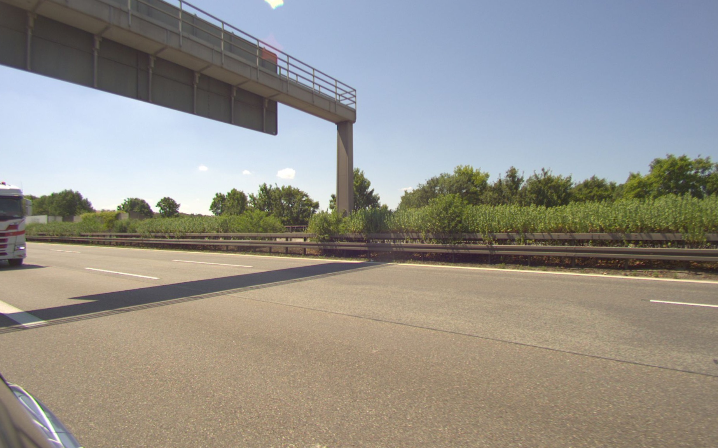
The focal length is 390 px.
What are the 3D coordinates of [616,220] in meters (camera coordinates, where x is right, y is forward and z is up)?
(7.63, 11.66, 0.10)

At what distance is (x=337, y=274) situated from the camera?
1214 centimetres

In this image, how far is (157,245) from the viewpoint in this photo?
27.8 m

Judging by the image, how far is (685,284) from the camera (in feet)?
29.6

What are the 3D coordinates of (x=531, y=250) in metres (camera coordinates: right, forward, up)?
(5.60, 12.75, -0.86)

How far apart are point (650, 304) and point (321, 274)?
832 cm

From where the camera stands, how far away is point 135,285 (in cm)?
1055

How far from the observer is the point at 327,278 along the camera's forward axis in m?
11.3

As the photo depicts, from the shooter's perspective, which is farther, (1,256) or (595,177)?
(595,177)

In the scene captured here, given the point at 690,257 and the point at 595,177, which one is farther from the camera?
the point at 595,177

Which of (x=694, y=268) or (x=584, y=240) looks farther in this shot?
(x=584, y=240)

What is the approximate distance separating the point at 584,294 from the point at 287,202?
4565cm

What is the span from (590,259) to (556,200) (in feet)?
70.8

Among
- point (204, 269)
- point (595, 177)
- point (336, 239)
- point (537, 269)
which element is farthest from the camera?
point (595, 177)

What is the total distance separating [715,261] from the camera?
11.0 meters

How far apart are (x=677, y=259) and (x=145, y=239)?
31.7m

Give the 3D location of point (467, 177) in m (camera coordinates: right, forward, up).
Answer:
(10.60, 38.36, 4.39)

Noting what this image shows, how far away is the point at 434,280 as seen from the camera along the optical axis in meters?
10.3

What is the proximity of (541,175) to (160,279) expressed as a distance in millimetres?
30885

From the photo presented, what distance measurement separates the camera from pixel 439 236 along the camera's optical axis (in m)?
14.9

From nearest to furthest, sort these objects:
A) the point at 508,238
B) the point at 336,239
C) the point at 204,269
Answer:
the point at 508,238, the point at 204,269, the point at 336,239

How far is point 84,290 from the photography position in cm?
952

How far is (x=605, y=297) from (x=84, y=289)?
39.3ft
